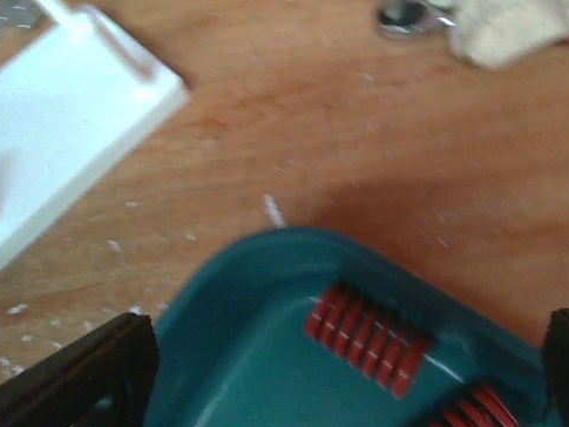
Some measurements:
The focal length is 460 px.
Sideways distance, fingertips to the smaller red spring at (358, 330)?
Taken left-right from the claw, the smaller red spring at (358, 330) is located 0.3 cm to the right.
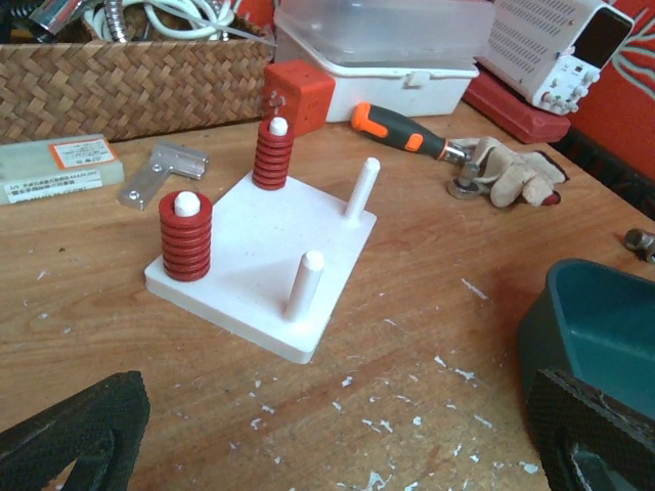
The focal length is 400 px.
Sideways distance, fingertips to the red spring at (185, 234)?
Taken left-right from the claw, the red spring at (185, 234) is located 8.7 cm to the left.
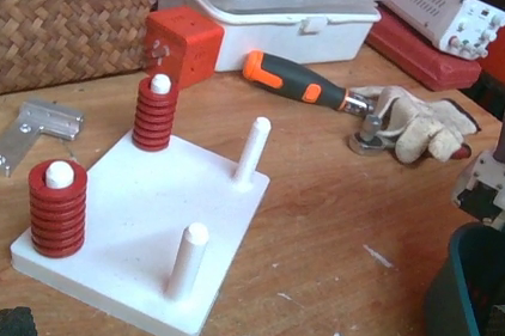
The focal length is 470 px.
Sideways distance, fingertips to the smaller red spring at (154, 115)?
Taken left-right from the claw, the smaller red spring at (154, 115) is located 7.8 cm to the left.
